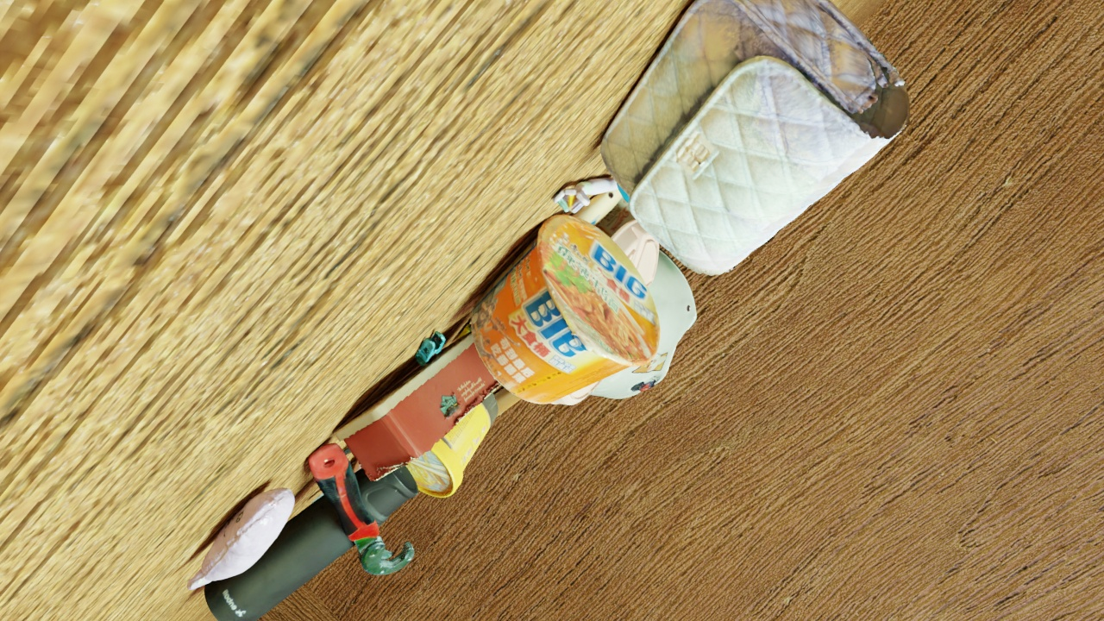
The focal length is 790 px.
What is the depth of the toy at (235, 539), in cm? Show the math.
Endpoints: (287, 488), (193, 590)
True size ≈ 11.4 cm
Size in the image = sqrt((287 - 193)^2 + (590 - 488)^2) = 139 px
Depth = focal length * true size / size in the image = 790 * 11.4 / 139 = 64.8 cm
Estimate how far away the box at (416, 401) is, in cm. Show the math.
Endpoints: (356, 460), (485, 366)
True size ≈ 14.9 cm
Size in the image = sqrt((485 - 356)^2 + (460 - 366)^2) = 160 px
Depth = focal length * true size / size in the image = 790 * 14.9 / 160 = 73.6 cm
